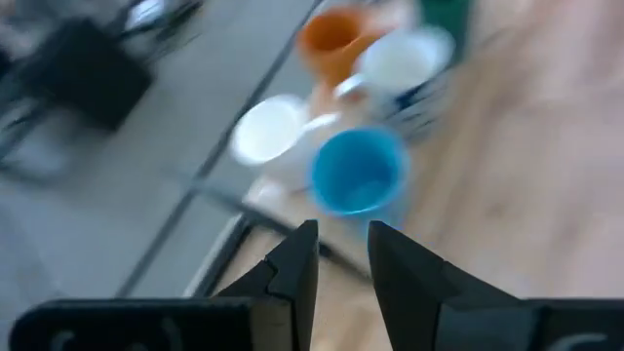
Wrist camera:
> Is the blue mug at (361, 165) left or right of the robot hand?
right
> Should the TCP slide left or right to align with the white mug at (274, 145)?
left
> How far is the white mug at (274, 145) in front of your fingers, counting only the gripper's forward direction? Roughly is fine.
~21 cm
